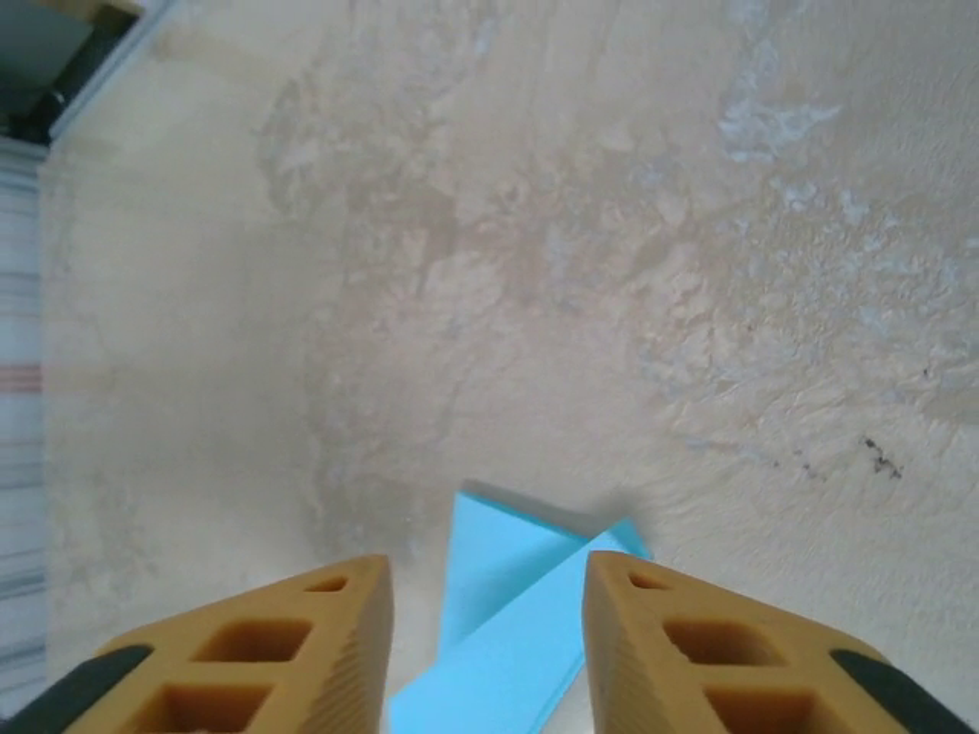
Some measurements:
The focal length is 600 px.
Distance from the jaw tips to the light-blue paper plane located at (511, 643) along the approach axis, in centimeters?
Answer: 8.4 cm
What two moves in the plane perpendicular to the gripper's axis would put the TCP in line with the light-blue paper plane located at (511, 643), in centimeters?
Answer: right by 0.8 cm, then down by 12.1 cm
